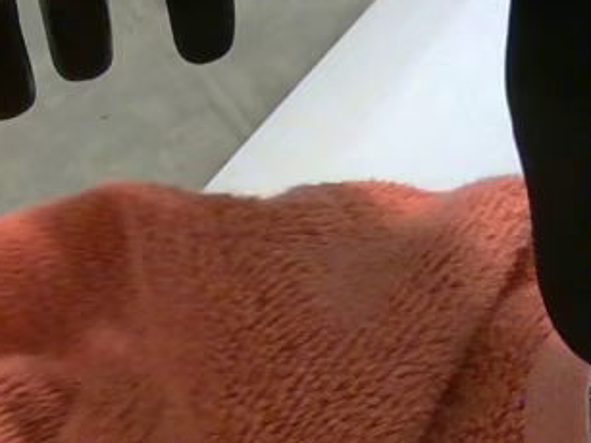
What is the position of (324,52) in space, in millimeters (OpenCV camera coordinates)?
(21, -134, 628)

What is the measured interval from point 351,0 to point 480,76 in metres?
0.306

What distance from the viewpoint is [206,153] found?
572 mm

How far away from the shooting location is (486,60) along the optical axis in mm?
370

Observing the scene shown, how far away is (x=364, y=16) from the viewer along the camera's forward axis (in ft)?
2.075

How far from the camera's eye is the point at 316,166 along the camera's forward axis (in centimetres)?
42.0

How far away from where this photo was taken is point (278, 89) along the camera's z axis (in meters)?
0.605

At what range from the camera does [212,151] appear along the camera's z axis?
1.885ft

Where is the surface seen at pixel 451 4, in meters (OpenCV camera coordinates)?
(0.092, -0.129, 0.480)

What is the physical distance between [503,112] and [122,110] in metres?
0.305

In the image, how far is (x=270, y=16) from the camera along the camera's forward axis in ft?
1.979

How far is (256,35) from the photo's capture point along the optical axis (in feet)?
1.955

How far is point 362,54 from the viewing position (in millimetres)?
537

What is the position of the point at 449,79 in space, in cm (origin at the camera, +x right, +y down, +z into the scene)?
(7.3, -6.8, 38.3)
